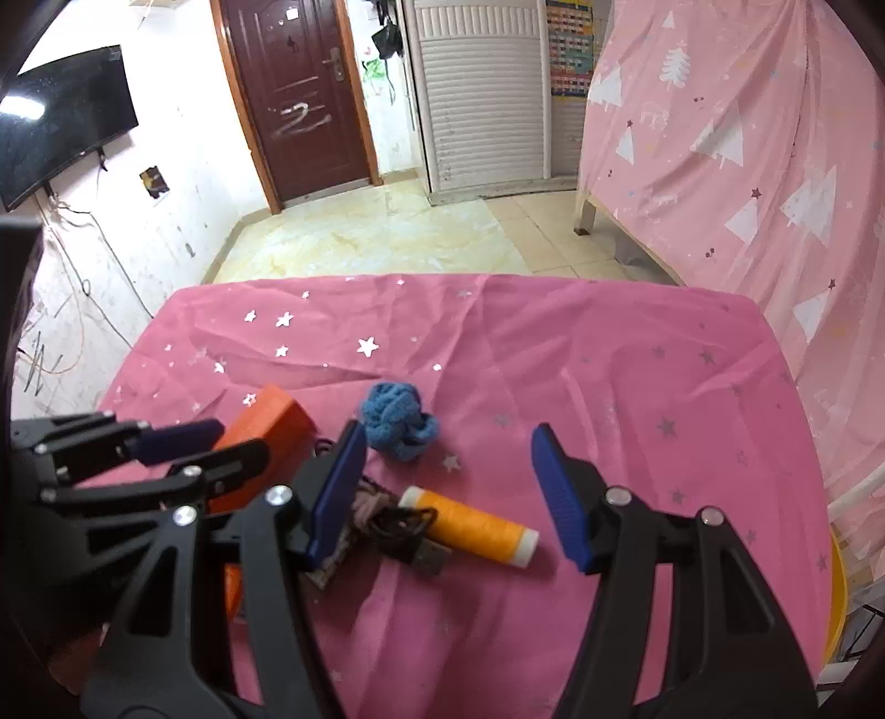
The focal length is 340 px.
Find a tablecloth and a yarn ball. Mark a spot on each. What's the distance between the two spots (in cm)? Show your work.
Tablecloth: at (609, 360), depth ~ 18.0 cm
Yarn ball: at (399, 421), depth ~ 14.0 cm
Gap in the image plane ~ 11.5 cm
Depth gap = 18.0 - 14.0 = 4.0 cm
Total distance = sqrt(gap in the image plane**2 + depth gap**2) = sqrt(11.5**2 + 4.0**2) = 12.2 cm
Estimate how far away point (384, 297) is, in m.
0.23
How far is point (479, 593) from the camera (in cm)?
11.1
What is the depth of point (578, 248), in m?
1.53
